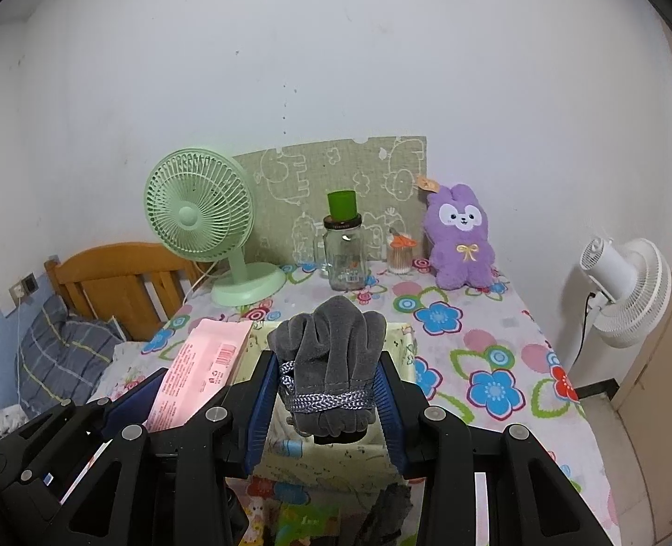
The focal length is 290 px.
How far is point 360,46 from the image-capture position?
46.7 cm

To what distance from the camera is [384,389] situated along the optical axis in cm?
9.4

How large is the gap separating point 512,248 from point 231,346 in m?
0.705

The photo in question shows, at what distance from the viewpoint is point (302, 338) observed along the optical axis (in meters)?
0.112

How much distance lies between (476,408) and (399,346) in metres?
0.129

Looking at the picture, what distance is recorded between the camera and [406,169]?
58.6 cm

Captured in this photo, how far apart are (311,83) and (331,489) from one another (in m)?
0.687

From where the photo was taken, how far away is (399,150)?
56.9 cm

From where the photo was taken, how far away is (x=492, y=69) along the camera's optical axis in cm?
44.4

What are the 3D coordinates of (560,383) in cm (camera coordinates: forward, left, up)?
(28.3, -31.1, -14.5)

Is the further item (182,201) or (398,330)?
(182,201)

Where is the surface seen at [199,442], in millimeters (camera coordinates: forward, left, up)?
(62, 37, -46)

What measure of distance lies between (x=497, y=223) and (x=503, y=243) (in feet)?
0.190

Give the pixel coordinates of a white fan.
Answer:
(626, 284)

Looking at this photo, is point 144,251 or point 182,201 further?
point 144,251

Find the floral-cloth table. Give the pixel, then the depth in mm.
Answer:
[490, 354], 362 mm

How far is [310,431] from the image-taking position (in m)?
0.107

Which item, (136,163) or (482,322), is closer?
(482,322)

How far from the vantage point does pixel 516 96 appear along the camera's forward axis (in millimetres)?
462
